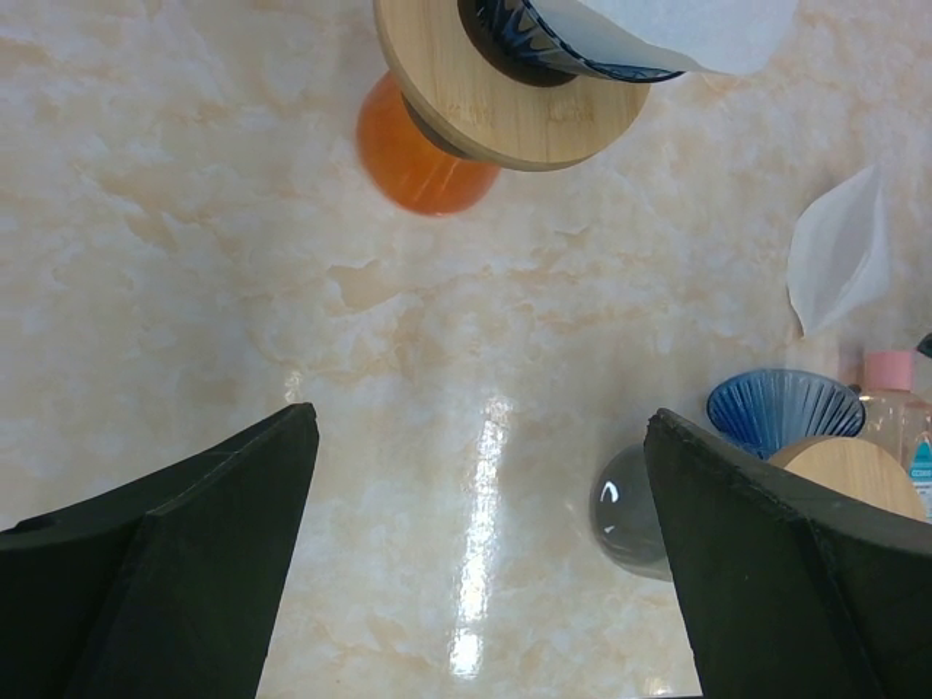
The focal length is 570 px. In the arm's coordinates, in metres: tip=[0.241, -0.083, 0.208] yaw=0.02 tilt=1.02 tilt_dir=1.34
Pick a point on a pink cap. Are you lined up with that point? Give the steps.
Pink cap: at (889, 370)
Spot straight below the gripper: (356, 415)
Gap right in the picture ≈ 0.405 m
Gap up in the picture ≈ 0.031 m
Picture right, in the arm's axes = (cos(yaw), sin(yaw)) = (cos(0.02), sin(0.02)) = (1.000, 0.020)
Picture up, in the arm's axes = (-sin(yaw), cos(yaw)) = (-0.020, 1.000)
Move = gap right × picture right + gap up × picture up = 0.405 × (1.000, 0.020) + 0.031 × (-0.020, 1.000) = (0.404, 0.039) m
New position = tip + move = (0.241, -0.083) + (0.404, 0.039) = (0.645, -0.044) m
Distance to move = √(0.404² + 0.039²) = 0.406 m
Lined up (within 0.02 m)? 0.406 ≥ 0.02, so no
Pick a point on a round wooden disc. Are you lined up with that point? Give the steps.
Round wooden disc: at (513, 124)
Spot straight below the gripper: (356, 415)
Gap right in the picture ≈ 0.034 m
Gap up in the picture ≈ 0.111 m
Picture right, in the arm's axes = (cos(yaw), sin(yaw)) = (cos(0.02), sin(0.02)) = (1.000, 0.020)
Picture up, in the arm's axes = (-sin(yaw), cos(yaw)) = (-0.020, 1.000)
Move = gap right × picture right + gap up × picture up = 0.034 × (1.000, 0.020) + 0.111 × (-0.020, 1.000) = (0.032, 0.112) m
New position = tip + move = (0.241, -0.083) + (0.032, 0.112) = (0.273, 0.029) m
Distance to move = √(0.032² + 0.112²) = 0.116 m
Lined up (within 0.02 m)? 0.116 ≥ 0.02, so no
